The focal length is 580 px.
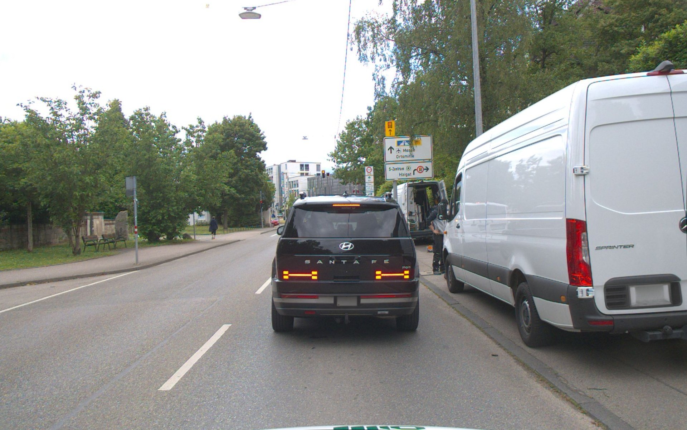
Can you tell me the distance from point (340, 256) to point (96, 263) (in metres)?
17.3

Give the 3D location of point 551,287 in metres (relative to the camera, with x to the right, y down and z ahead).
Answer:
(2.01, 0.72, 5.73)

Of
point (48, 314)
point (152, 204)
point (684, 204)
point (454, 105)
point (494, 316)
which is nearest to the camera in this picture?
point (684, 204)

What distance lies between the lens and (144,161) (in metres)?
34.4

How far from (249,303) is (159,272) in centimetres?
874

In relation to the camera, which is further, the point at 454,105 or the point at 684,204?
the point at 454,105

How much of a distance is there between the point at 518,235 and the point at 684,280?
6.44 ft

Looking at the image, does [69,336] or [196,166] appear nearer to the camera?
[69,336]

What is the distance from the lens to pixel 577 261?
17.1 ft

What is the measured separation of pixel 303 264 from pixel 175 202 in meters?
28.5

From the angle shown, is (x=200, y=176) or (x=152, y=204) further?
(x=200, y=176)

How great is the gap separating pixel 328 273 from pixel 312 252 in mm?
345

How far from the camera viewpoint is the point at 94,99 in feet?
74.0

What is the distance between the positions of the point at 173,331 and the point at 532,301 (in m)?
4.52

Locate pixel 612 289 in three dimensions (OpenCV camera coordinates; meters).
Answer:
(2.30, 0.65, 5.05)

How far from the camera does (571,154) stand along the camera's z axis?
528 centimetres

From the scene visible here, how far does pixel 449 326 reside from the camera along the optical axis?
7.87 meters

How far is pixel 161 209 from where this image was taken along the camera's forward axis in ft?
110

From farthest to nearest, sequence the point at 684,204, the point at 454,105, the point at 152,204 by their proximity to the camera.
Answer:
1. the point at 152,204
2. the point at 454,105
3. the point at 684,204

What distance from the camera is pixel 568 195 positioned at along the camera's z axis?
212 inches

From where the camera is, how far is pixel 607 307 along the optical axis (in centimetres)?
504

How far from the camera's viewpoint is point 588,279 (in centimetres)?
506

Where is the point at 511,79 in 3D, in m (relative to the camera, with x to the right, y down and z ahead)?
(5.40, -4.18, 19.24)
